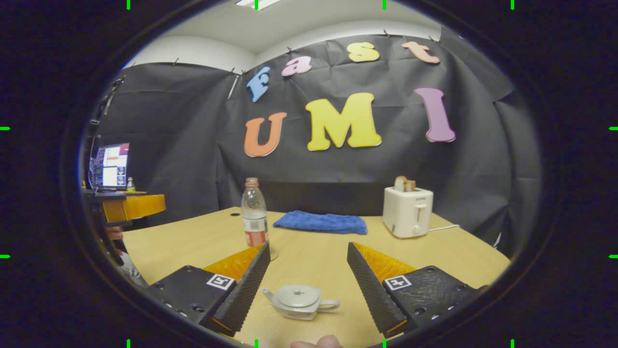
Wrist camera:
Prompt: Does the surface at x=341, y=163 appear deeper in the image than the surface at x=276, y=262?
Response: yes

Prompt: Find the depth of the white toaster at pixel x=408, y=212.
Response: roughly 37.6 cm

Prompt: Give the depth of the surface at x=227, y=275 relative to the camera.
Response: roughly 7.3 cm

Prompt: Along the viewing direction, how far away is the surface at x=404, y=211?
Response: roughly 38.5 cm

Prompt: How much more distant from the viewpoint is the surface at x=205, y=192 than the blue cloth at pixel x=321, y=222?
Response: roughly 35.1 cm

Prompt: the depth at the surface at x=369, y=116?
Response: roughly 62.9 cm

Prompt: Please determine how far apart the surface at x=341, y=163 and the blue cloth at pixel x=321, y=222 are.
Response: roughly 31.6 cm

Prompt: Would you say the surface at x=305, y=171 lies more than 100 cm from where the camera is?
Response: no

